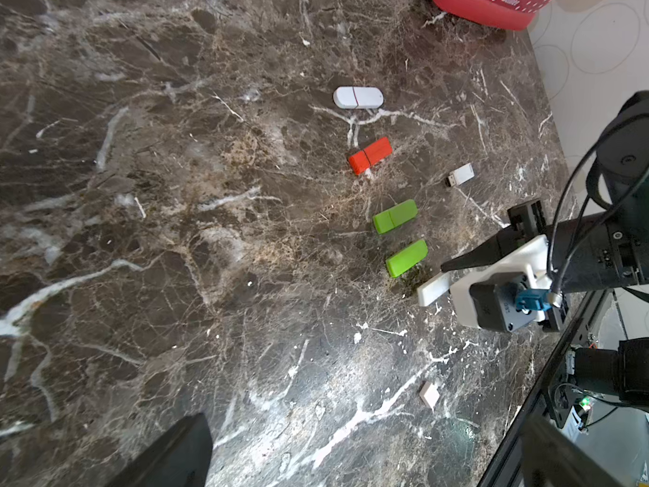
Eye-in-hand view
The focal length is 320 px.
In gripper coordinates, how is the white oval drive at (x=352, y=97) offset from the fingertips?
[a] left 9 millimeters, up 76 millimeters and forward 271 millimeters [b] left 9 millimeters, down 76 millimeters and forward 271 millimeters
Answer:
a
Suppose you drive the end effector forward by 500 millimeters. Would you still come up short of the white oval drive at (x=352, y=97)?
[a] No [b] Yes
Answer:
a
